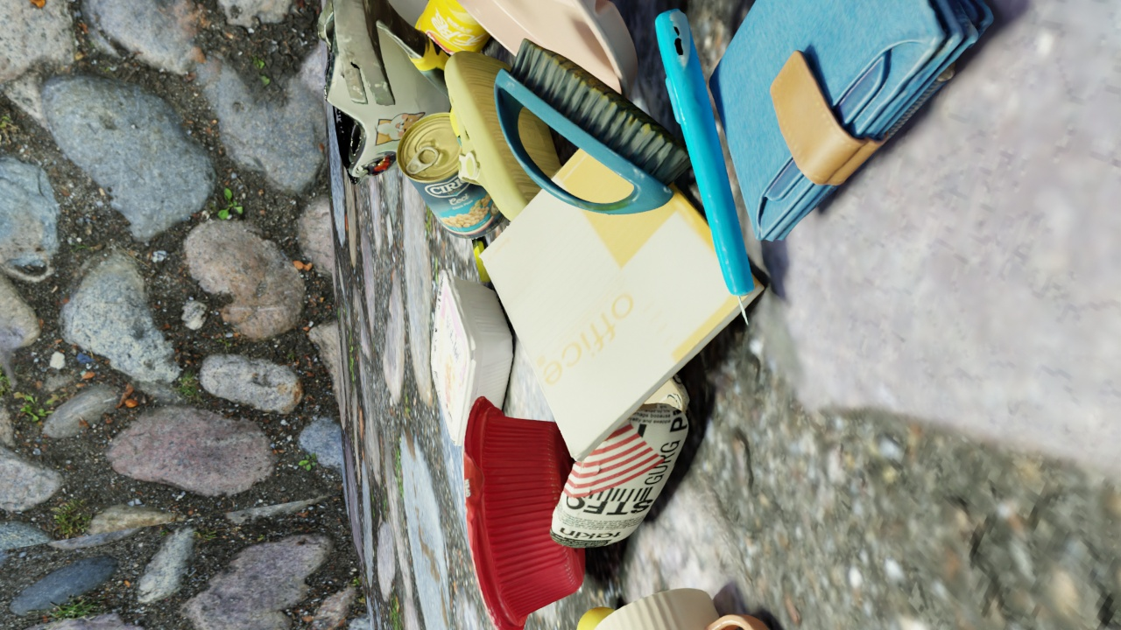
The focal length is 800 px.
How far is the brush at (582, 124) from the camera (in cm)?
49.2
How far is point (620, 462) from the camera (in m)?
0.502
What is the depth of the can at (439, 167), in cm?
77.5
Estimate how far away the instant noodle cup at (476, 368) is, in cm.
89.9
